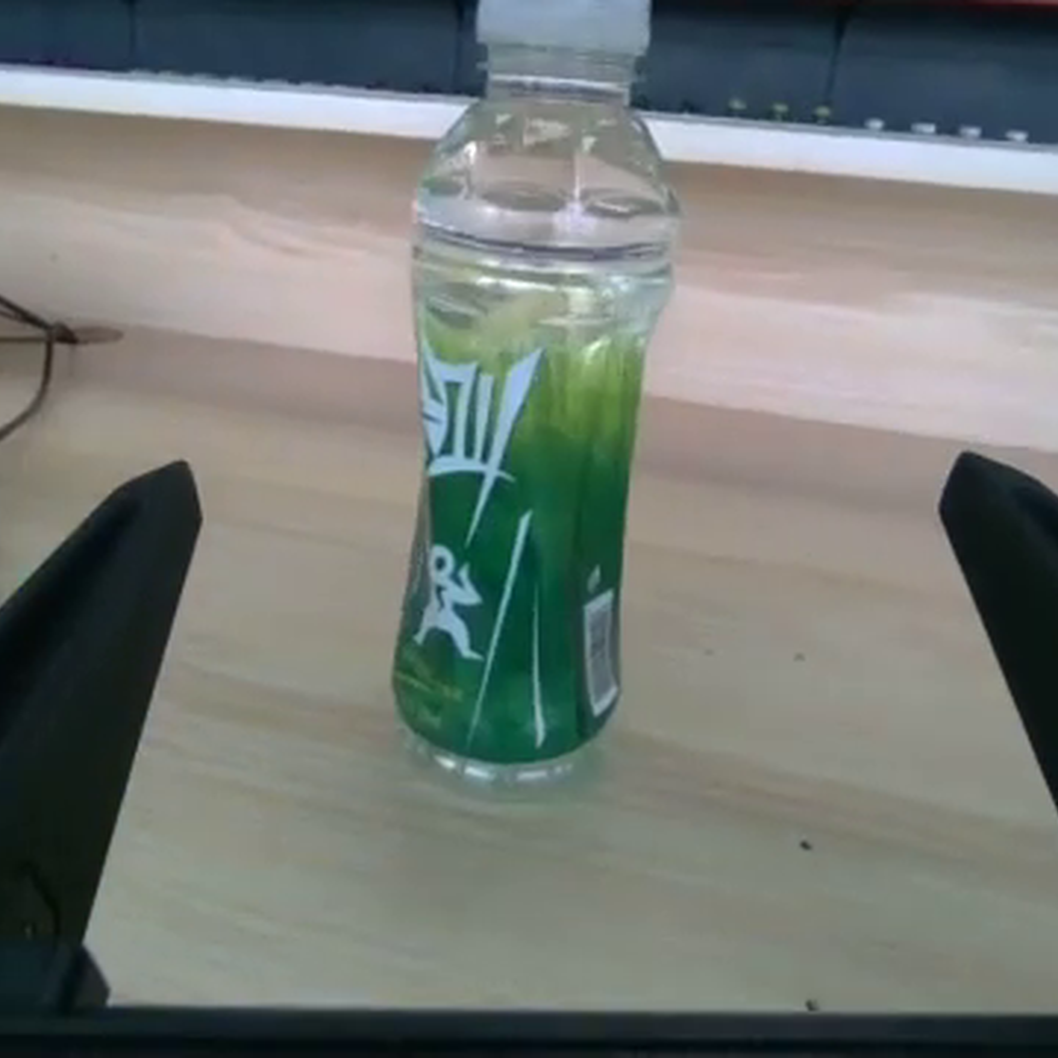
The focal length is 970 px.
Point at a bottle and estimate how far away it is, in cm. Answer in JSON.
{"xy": [548, 210], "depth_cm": 20.0}
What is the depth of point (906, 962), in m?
0.243
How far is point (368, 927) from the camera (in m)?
0.245
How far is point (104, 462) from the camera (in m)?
0.493
